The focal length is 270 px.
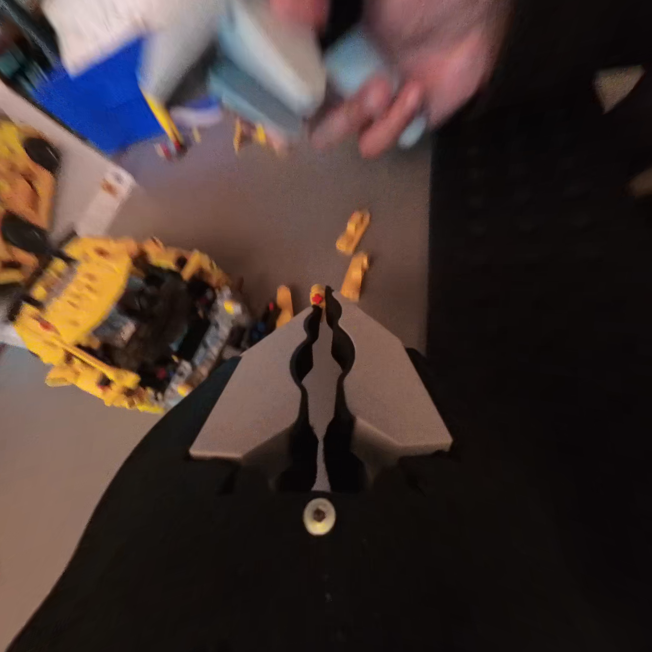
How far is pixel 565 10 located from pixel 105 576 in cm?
30.3

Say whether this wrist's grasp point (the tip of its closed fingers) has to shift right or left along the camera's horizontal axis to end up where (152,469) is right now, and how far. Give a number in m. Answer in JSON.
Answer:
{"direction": "left", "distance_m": 0.038}

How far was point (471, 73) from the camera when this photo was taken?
17.4cm

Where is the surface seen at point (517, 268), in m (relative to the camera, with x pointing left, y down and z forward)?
(-0.100, -0.030, 0.143)

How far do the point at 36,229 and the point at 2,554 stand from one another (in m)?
0.323

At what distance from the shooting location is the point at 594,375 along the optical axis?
0.114 m

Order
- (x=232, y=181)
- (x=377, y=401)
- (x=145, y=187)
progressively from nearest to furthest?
(x=377, y=401) < (x=232, y=181) < (x=145, y=187)

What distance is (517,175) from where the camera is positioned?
16.5 cm

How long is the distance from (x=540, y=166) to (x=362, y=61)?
0.120m

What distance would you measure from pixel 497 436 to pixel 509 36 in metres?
0.238

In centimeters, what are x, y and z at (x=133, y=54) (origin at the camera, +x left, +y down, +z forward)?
(24.2, -34.2, 34.4)

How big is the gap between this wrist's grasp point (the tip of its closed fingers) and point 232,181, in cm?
24.8

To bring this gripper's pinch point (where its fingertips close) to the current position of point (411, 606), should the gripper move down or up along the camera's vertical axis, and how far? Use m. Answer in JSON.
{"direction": "down", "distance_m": 0.055}

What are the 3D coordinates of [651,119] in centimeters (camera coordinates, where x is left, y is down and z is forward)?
(-19.0, -12.1, 16.0)

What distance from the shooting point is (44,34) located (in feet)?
1.650

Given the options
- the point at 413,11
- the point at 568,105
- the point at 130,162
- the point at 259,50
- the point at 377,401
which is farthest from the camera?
the point at 130,162

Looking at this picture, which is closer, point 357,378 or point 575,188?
point 357,378

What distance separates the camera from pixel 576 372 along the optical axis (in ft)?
0.383

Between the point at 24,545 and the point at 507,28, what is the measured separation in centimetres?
48.8

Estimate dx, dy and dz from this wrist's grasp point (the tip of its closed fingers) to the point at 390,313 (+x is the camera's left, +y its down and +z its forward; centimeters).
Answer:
(-4.3, 0.6, 2.8)

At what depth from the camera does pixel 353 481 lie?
0.484ft

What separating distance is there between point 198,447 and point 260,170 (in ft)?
1.037

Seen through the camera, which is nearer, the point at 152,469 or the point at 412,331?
the point at 152,469

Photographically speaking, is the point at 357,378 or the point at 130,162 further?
the point at 130,162

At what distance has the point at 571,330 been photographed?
0.406 ft

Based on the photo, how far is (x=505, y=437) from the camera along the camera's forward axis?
0.117 metres

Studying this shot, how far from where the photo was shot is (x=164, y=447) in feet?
0.214
